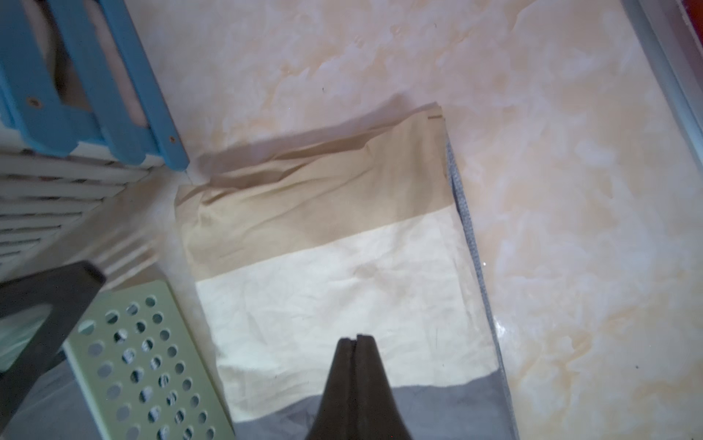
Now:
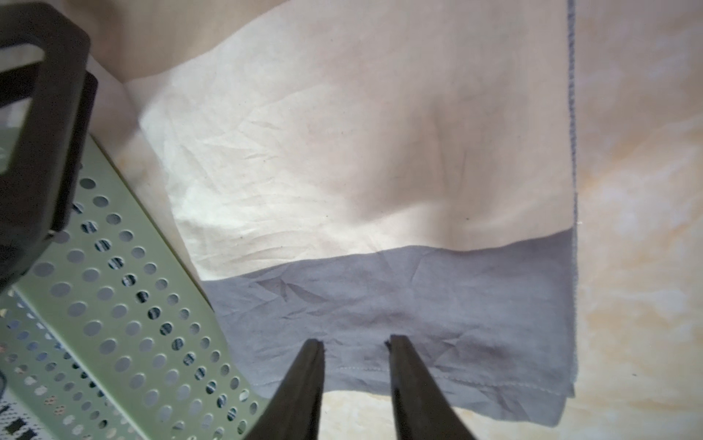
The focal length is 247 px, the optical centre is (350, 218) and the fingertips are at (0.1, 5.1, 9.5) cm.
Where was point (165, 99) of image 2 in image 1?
[242, 284]
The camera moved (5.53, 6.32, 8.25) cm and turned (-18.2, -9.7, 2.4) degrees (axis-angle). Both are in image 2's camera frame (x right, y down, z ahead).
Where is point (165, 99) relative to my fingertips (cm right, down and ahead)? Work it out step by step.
In image 1: (242, 284)
Lens distortion: small
Without the rotation = (242, 284) rotated by (18.2, 9.7, -2.4) degrees = (293, 206)
Parallax in x = 293 − 165 = 128 px
Pixels from centre = 293 − 350 = -57 px
Depth = (focal length × move right − pixels from centre × move ahead) / parallax = (247 × 5.53 − (-57) × 8.25) / 128 = (1365.91 − (-470.25)) / 128 = 1836.16 / 128 = 14.3 cm
Right of the camera ≈ -10.8 cm
Down from the camera ≈ -6.5 cm
From the fingertips = (right, down, depth) − fingertips = (-10.8, -6.5, 14.3) − (0.1, 5.1, 9.5) = (-10.9, -11.6, 4.8) cm
Between the fingers? no
